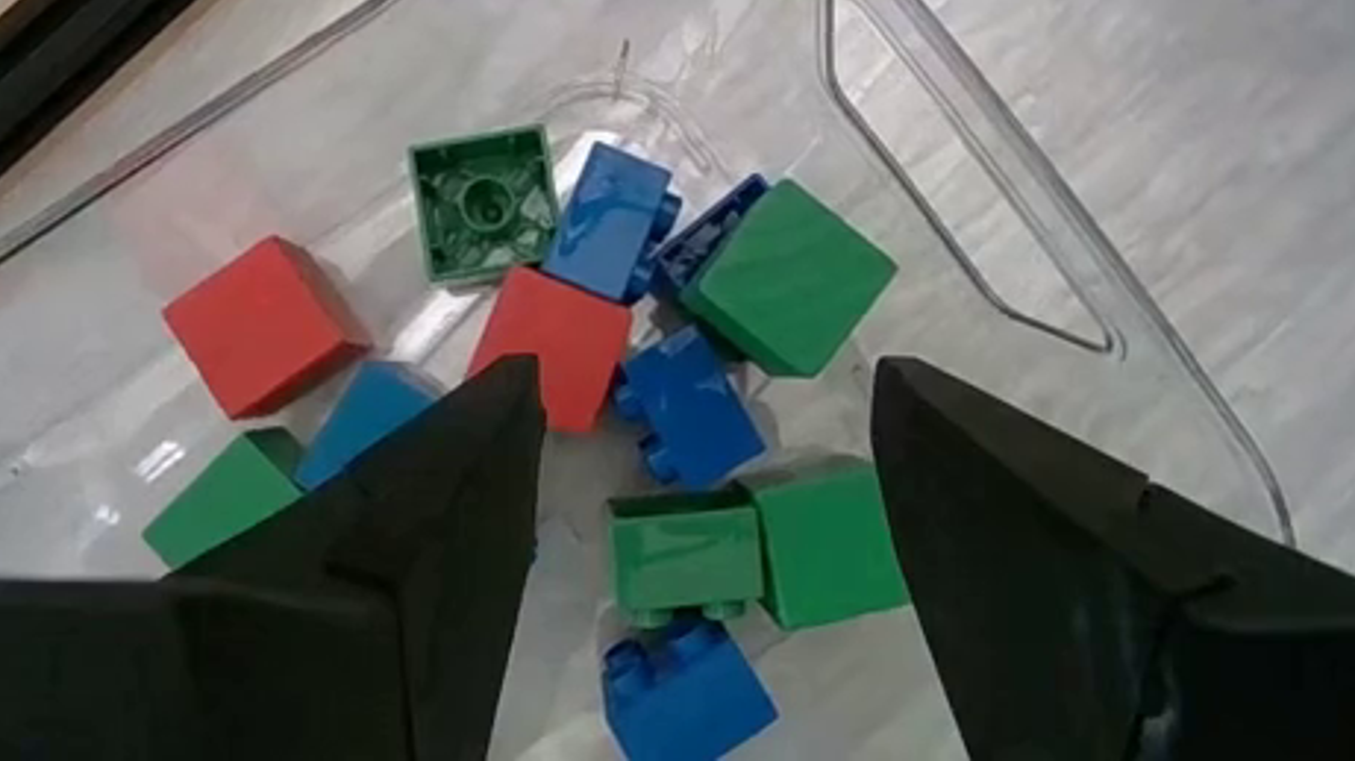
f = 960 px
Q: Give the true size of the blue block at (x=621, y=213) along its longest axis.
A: 31 millimeters
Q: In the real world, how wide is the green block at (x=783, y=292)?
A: 30 millimeters
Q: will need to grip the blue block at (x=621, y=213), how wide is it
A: 21 millimeters
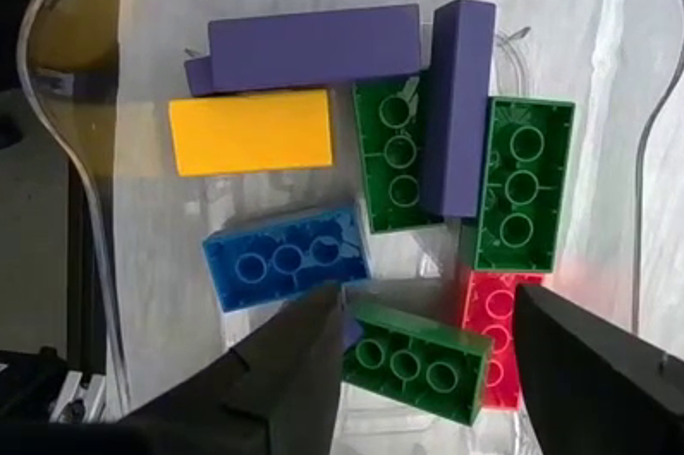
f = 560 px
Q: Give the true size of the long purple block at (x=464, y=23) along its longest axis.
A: 76 millimeters
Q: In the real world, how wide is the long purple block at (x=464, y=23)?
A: 23 millimeters
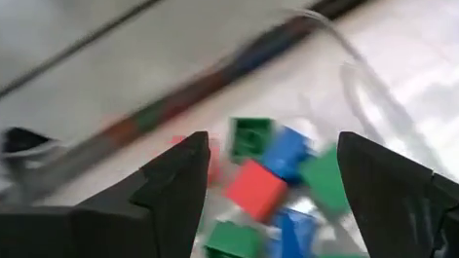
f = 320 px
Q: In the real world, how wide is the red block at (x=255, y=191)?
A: 31 millimeters
